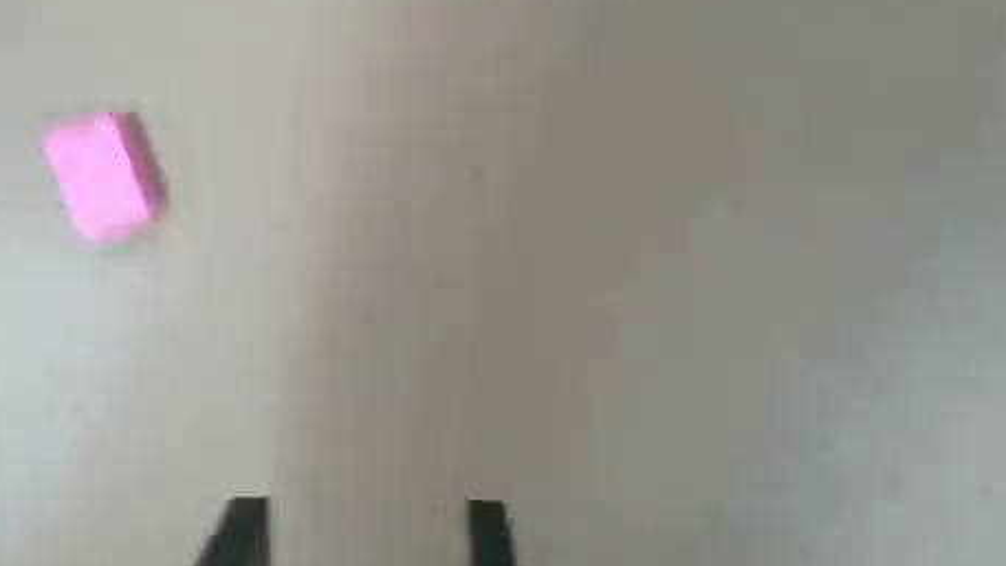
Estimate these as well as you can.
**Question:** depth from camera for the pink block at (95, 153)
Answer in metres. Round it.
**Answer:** 0.26m

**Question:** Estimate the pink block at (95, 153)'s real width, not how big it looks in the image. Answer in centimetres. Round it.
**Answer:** 3cm

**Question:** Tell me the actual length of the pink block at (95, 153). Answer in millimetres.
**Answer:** 38mm

